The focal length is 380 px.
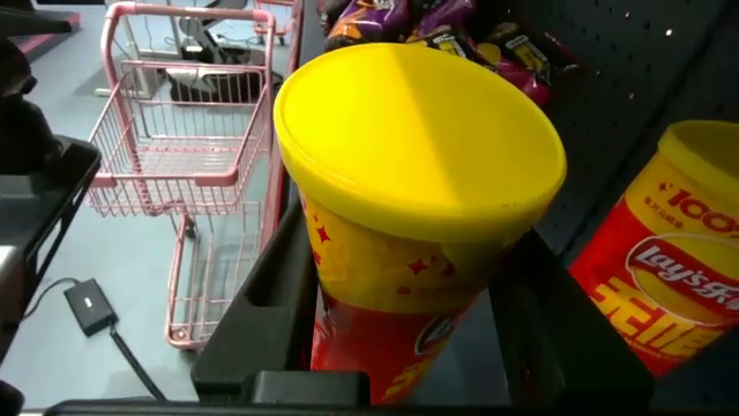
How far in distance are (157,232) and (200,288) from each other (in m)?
0.425

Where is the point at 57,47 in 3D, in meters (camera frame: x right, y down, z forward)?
(-2.367, -1.222, 2.854)

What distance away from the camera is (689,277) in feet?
0.532

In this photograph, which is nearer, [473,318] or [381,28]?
[473,318]

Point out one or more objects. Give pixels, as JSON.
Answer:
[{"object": "pink wire cart", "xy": [185, 138]}, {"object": "held can", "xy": [417, 175]}]

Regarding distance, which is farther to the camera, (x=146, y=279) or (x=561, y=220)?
(x=146, y=279)

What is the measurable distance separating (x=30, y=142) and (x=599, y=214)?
666 mm

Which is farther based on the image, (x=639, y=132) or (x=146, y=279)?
(x=146, y=279)

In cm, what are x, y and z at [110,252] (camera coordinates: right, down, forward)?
(-105.6, 18.0, 153.6)

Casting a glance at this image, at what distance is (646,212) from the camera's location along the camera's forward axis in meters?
0.167

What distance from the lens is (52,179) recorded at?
49.5 cm

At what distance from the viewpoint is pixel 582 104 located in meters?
0.374

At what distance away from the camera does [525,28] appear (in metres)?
0.439

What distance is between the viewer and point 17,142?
1.539 feet

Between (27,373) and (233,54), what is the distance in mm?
2126

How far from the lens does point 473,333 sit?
317 millimetres

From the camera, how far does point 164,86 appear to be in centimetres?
237.5

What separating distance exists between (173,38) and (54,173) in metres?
2.598
